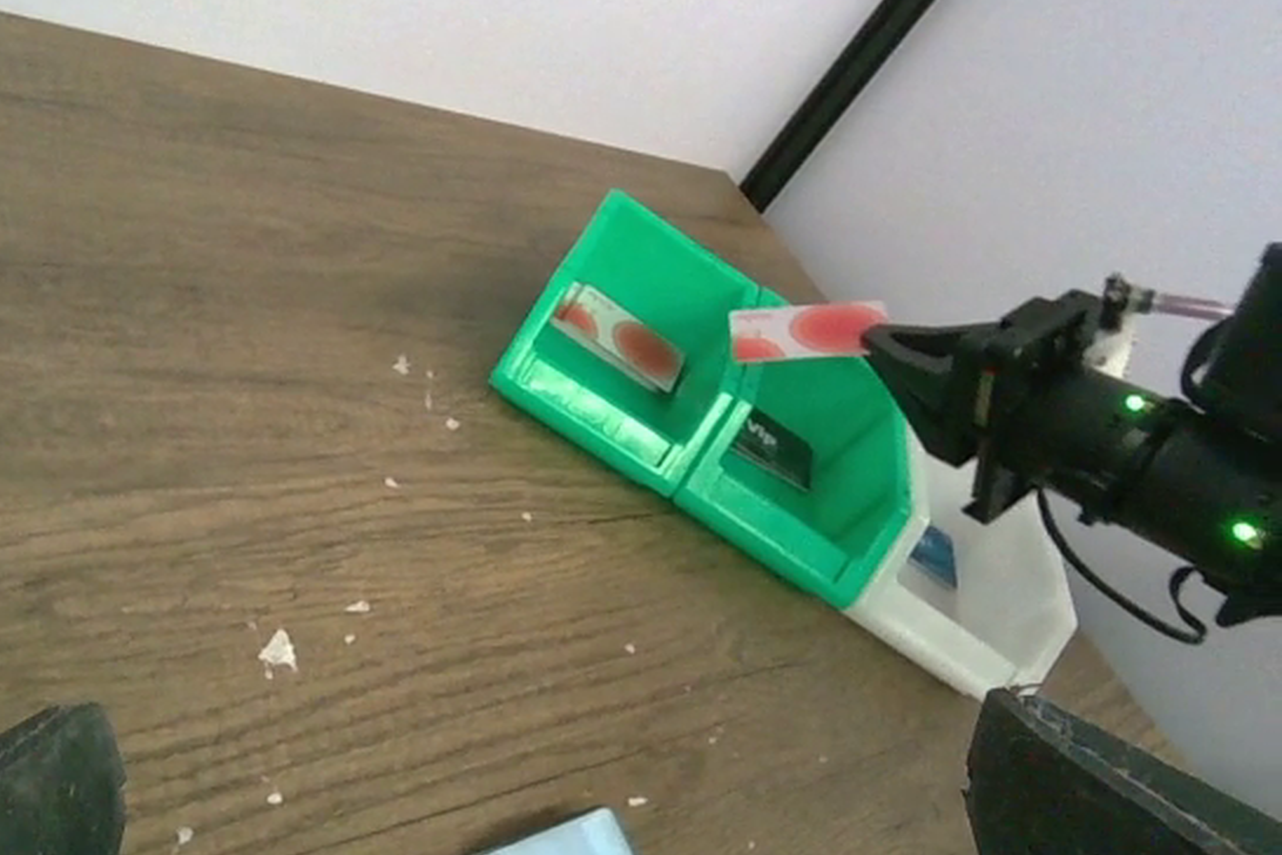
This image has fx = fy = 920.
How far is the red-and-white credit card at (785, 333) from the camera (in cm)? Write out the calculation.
Real span ≈ 7.5 cm
Edge pixels: (730, 337), (871, 327)
Span in pixels = √((871 - 730)² + (337 - 327)²) = 141 px
Distance = focal length × real span / span in pixels = 920 × 7.5 / 141 = 48.9 cm
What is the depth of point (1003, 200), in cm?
79.6
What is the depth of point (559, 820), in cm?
37.7
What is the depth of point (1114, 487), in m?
0.37
